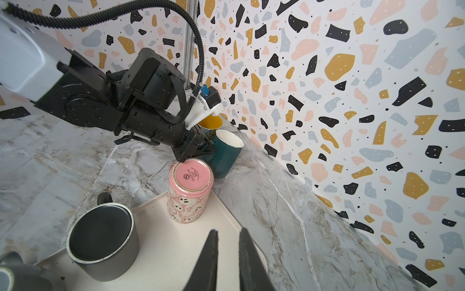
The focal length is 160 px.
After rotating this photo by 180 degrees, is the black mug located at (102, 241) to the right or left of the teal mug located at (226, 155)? right
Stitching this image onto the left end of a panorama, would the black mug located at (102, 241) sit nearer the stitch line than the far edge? no
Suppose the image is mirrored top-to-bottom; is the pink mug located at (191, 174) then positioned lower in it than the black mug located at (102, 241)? yes
